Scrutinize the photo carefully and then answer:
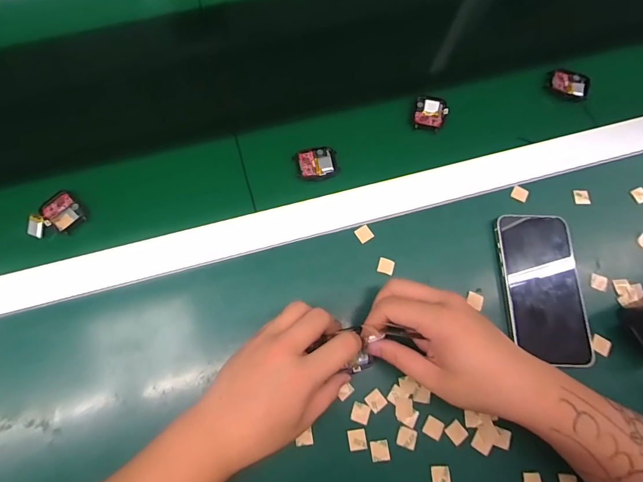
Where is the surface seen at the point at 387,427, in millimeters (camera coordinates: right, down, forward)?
(57, 166, 337)

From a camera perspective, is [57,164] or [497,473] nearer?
[497,473]

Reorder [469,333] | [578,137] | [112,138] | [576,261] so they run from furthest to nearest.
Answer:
[112,138], [578,137], [576,261], [469,333]

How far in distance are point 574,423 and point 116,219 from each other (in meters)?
0.621

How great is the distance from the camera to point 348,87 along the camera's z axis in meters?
1.038

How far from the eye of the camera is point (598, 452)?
11.03 inches

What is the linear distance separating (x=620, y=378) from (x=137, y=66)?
2.554ft

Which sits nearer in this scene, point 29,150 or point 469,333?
point 469,333

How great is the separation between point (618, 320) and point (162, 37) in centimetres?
77.2

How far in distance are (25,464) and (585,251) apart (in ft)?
1.872

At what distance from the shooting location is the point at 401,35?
0.913 m

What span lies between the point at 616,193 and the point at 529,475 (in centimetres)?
30.5

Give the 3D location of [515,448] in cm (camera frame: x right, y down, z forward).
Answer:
(16.8, 18.2, 34.4)

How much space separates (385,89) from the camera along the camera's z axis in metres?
1.022

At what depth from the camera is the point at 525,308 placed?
1.207 feet

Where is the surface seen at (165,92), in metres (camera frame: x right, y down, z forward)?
(-0.296, -0.280, 0.645)

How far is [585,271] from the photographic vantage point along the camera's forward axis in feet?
1.309

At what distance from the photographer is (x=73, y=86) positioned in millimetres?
512

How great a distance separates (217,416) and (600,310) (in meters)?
0.381

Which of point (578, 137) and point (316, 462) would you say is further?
point (578, 137)

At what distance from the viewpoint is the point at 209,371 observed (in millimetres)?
333

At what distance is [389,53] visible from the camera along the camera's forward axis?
954 mm

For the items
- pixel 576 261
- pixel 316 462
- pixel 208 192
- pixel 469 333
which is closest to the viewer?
pixel 469 333
